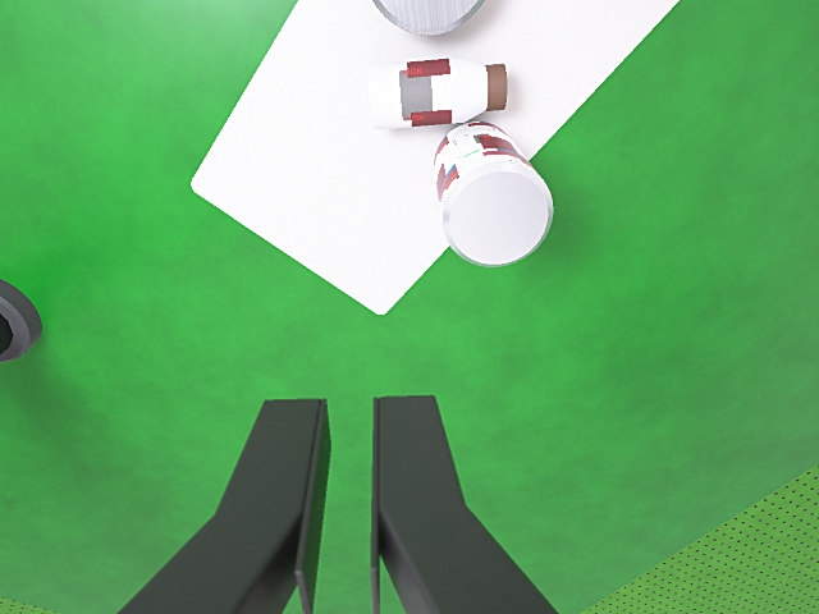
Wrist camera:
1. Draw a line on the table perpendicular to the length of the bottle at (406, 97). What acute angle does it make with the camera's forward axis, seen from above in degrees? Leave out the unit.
5
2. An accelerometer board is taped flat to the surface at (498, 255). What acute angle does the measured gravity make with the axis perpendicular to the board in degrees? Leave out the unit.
0
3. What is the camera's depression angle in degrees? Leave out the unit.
58
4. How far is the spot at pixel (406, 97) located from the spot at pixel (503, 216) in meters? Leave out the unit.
0.112
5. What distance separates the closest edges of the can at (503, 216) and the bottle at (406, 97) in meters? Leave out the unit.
0.005
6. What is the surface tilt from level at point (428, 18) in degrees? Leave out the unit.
0
